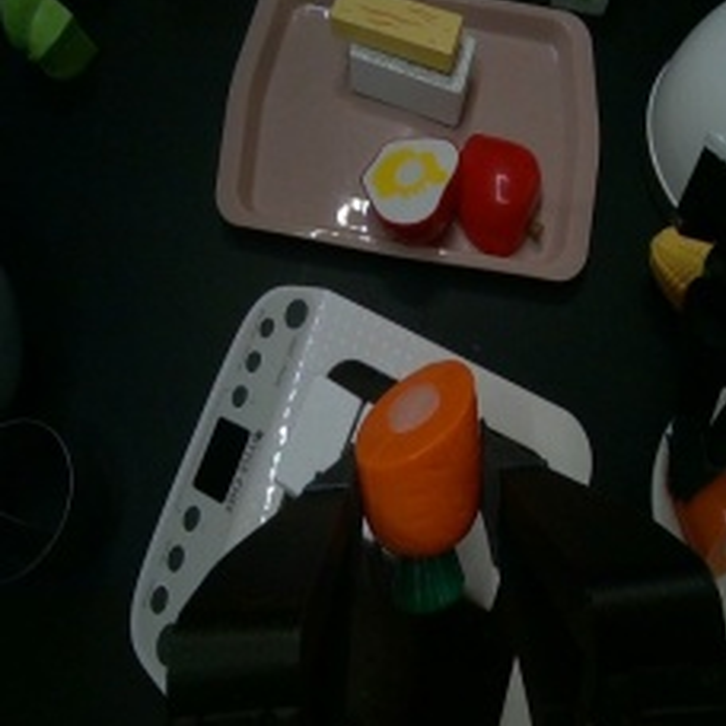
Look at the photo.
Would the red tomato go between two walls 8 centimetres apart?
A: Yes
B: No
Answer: A
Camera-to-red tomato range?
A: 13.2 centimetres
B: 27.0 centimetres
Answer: B
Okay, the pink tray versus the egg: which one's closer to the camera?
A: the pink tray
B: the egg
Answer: B
